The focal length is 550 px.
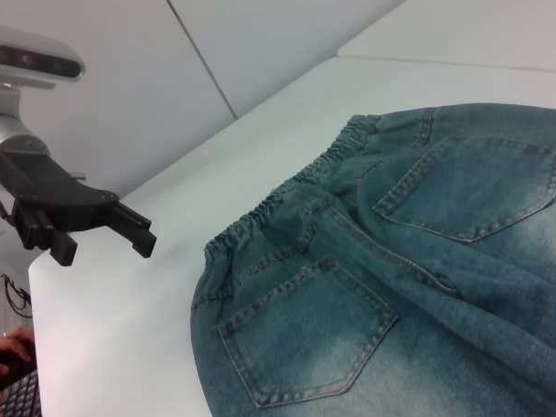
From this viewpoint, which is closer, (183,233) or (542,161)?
(542,161)

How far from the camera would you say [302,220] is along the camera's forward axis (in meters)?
0.564

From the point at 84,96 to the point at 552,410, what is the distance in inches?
31.49

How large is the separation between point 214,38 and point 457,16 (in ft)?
1.300

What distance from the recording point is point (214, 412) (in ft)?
1.359

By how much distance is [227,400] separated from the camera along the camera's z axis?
418mm

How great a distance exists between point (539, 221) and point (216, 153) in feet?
1.944

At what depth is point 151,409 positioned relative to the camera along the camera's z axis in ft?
1.528

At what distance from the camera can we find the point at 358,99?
0.800 meters

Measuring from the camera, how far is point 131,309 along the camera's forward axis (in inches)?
24.57

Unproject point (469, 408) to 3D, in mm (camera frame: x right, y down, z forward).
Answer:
(109, 114, 319)

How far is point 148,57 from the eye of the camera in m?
0.909

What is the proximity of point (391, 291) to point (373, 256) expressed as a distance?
3.8cm

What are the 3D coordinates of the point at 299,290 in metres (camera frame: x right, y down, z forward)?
(0.019, 0.072, 0.484)

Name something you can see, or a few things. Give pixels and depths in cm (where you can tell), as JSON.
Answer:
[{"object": "waist", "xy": [283, 194], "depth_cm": 62.8}, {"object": "keyboard", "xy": [17, 401]}]

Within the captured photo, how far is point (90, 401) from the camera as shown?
520 mm

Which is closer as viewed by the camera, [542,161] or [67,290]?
[542,161]

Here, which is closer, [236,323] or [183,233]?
[236,323]
